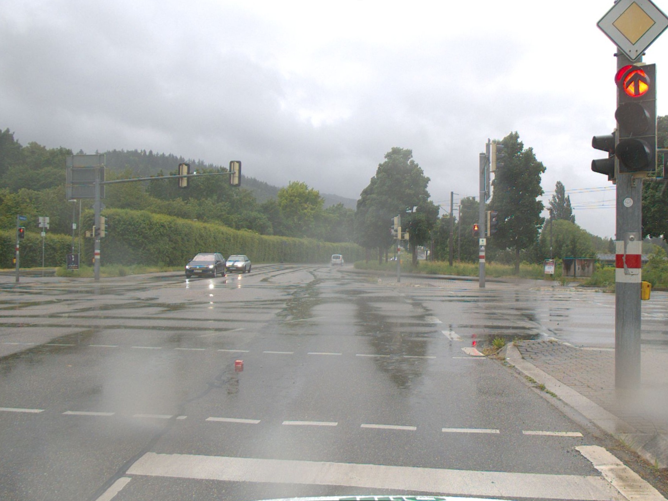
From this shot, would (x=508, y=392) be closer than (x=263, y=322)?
Yes

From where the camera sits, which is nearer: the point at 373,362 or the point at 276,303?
the point at 373,362

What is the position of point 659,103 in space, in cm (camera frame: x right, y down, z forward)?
(366, -157, 745)

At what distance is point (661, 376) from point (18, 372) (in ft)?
25.1

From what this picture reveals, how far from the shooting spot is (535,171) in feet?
146

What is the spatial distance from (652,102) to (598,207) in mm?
1218

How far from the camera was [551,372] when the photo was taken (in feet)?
27.7

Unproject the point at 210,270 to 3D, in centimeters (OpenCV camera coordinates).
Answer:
(-760, 119, 4184)

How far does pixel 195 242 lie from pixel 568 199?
5348 cm

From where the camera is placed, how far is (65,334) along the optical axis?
1223cm

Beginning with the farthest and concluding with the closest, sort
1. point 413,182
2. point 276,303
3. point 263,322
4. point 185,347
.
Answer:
point 413,182, point 276,303, point 263,322, point 185,347

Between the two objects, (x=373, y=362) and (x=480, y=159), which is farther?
(x=480, y=159)

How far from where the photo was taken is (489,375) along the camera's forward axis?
8381mm

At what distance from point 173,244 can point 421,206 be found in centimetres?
1972

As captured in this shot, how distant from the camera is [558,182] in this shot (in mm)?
7867

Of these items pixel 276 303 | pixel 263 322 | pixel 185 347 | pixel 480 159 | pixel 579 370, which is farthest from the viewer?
pixel 480 159

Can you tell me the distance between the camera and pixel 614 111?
7616 millimetres

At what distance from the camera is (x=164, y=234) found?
52947 mm

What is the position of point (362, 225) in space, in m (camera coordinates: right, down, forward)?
(2.68, -2.28, 64.03)

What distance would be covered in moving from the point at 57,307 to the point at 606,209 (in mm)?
14839

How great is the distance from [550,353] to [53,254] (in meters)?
53.1

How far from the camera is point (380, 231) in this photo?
54.6 m

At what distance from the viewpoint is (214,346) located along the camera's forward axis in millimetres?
10475
